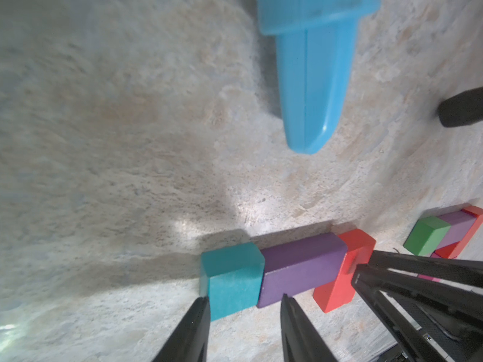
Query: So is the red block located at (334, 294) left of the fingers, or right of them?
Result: right
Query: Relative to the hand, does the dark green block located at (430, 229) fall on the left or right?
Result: right
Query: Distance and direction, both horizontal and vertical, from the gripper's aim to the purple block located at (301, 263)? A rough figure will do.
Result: right: 3 centimeters, then up: 0 centimeters
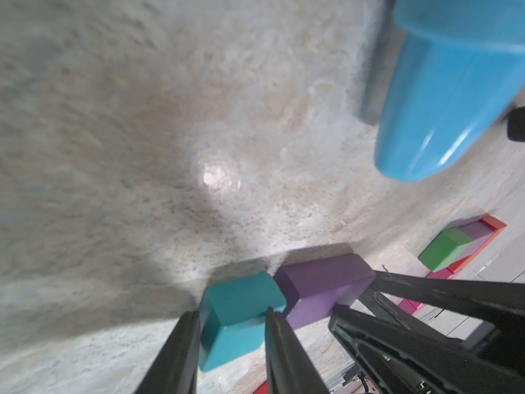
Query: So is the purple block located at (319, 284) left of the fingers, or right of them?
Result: right
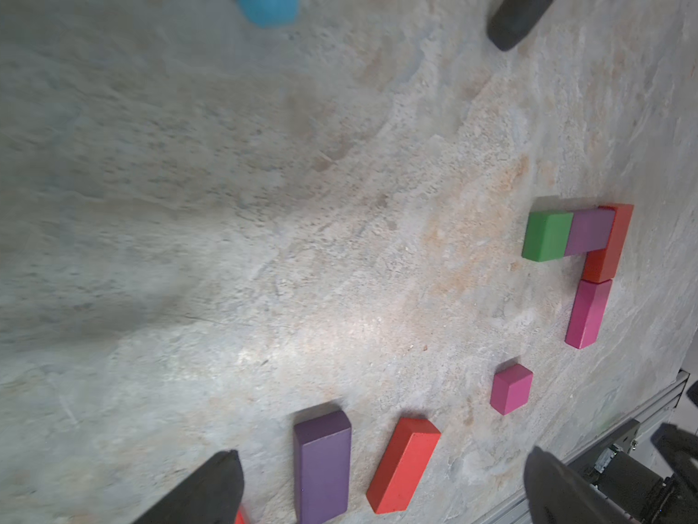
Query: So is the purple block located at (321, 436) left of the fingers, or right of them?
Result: left
